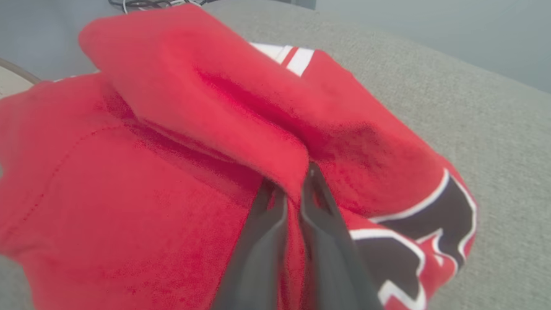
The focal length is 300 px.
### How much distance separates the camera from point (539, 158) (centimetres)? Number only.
18.5

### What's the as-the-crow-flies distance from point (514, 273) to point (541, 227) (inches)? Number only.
1.5

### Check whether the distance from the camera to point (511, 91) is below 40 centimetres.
Yes.

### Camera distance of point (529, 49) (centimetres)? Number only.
44.1

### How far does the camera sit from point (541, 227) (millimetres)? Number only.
156

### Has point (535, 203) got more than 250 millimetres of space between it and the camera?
No.

